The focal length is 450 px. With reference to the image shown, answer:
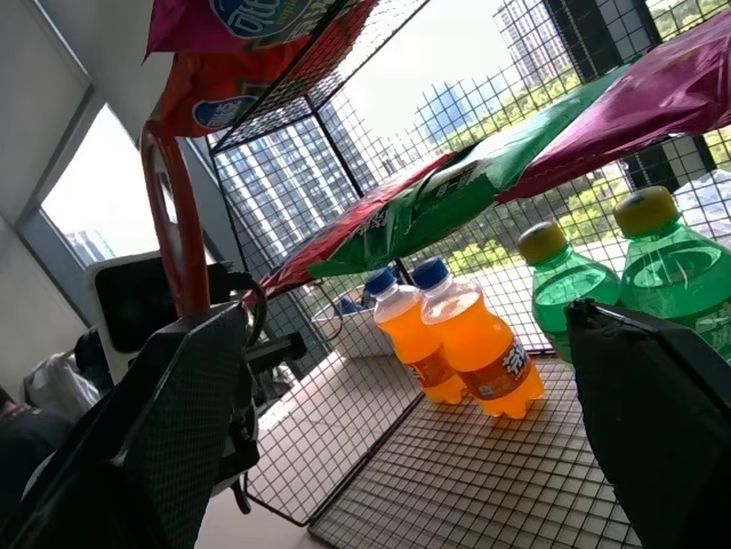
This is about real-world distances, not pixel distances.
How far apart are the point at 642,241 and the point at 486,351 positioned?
15.9 centimetres

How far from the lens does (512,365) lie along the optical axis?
38.2 centimetres

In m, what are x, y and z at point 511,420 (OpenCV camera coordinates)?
(0.136, 0.133, 0.405)

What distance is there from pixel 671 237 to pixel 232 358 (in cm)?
25.3

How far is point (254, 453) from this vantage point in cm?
21.2

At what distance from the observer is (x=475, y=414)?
0.44 metres

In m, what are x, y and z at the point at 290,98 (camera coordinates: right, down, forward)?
(-0.062, -0.154, 0.399)

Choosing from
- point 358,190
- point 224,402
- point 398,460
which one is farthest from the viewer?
point 358,190

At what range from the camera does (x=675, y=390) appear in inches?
2.51

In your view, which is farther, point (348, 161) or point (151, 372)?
point (348, 161)

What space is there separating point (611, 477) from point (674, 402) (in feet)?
0.08

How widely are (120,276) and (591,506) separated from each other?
0.31m

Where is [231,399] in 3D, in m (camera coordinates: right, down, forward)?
(-0.026, 0.026, 0.092)

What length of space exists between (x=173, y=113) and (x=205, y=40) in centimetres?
12.3

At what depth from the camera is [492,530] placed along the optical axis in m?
0.31

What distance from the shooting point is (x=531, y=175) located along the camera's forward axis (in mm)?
145

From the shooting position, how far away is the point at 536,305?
317 mm

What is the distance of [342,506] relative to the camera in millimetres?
432

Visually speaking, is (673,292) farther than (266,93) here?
No

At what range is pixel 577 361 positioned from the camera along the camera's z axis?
96 millimetres

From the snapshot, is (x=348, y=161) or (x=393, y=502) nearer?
(x=393, y=502)

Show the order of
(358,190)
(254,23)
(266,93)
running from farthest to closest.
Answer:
(358,190) > (266,93) > (254,23)

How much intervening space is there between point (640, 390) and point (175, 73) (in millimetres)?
346
